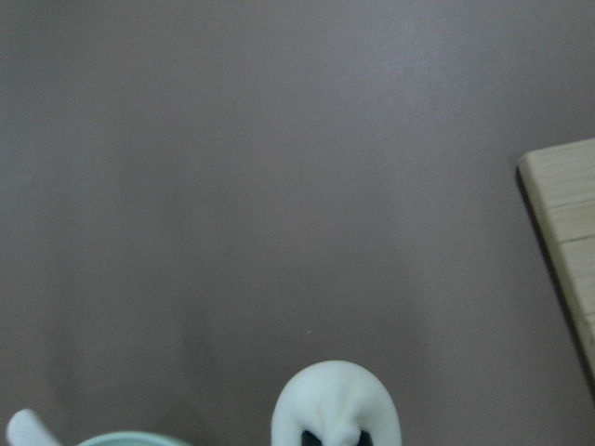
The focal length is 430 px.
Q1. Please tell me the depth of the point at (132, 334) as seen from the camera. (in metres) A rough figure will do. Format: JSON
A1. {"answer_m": 0.31}

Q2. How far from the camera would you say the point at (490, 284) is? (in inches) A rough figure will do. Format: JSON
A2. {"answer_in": 11}

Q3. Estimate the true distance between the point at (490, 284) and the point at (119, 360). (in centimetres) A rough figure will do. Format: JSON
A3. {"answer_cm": 26}

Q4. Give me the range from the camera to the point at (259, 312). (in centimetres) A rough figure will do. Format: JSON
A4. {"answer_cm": 30}

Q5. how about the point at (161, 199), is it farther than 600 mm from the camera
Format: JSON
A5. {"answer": false}

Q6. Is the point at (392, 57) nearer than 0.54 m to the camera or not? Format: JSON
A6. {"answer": true}

